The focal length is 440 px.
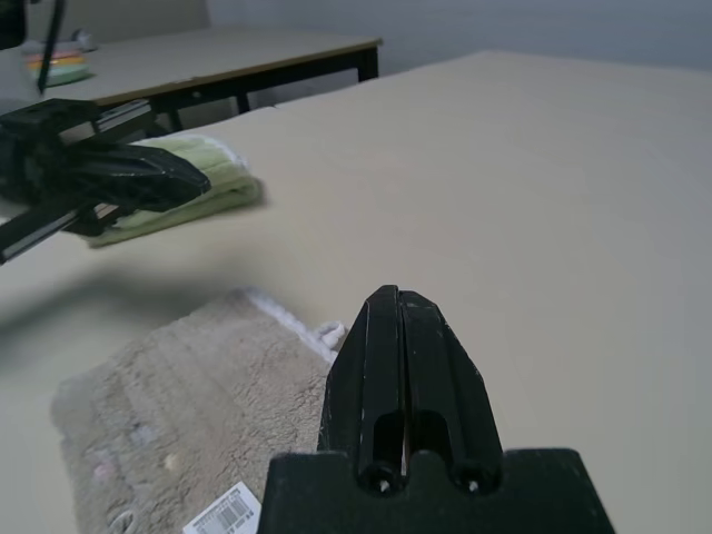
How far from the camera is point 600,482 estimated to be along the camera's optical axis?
0.606 feet

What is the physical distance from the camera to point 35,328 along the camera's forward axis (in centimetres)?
29.1

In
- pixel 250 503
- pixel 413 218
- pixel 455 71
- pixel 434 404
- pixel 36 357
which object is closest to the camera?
pixel 434 404

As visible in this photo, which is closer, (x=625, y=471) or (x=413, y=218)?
(x=625, y=471)

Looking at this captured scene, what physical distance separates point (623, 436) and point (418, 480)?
0.188 meters

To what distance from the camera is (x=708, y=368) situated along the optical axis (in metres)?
0.229

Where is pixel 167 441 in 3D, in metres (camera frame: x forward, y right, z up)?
(0.208, -0.087, -0.082)

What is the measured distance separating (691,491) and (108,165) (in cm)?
31.1

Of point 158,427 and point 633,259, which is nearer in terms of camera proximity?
point 158,427

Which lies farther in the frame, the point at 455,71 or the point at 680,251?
the point at 455,71

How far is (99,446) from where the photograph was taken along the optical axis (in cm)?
21.2

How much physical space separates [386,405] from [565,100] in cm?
70.4

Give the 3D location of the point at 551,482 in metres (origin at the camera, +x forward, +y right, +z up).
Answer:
(0.060, 0.028, -0.029)

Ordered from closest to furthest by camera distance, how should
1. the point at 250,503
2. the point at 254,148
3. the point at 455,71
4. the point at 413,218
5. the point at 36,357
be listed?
the point at 250,503
the point at 36,357
the point at 413,218
the point at 254,148
the point at 455,71

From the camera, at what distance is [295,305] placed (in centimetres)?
29.1

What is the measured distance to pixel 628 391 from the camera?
221 millimetres

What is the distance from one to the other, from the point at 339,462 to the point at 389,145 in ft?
1.645

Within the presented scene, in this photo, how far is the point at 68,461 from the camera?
0.208m

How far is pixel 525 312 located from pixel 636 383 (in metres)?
0.070

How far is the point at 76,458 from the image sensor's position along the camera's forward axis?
0.686ft

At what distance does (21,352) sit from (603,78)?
88.3 centimetres

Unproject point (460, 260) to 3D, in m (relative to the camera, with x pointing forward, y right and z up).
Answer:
(0.323, 0.081, 0.007)

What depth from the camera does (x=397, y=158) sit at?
494mm
